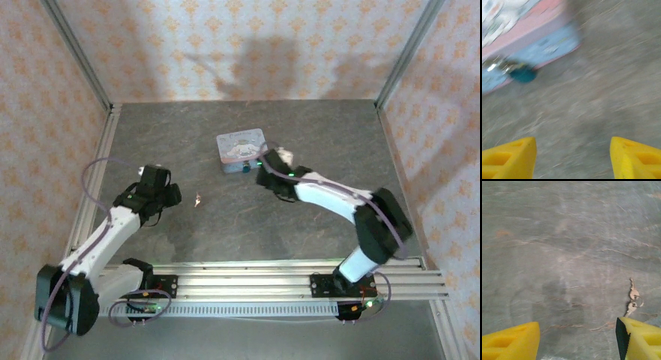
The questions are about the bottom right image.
the key near (632,307) camera depth	19.5 centimeters
distance from camera to the spot at (598,284)	19.3 centimeters
the spot at (497,334) z distance from camera	7.4 centimeters
depth at the spot at (598,192)	21.1 centimeters
lens-to-spot at (598,288) distance	19.3 centimeters
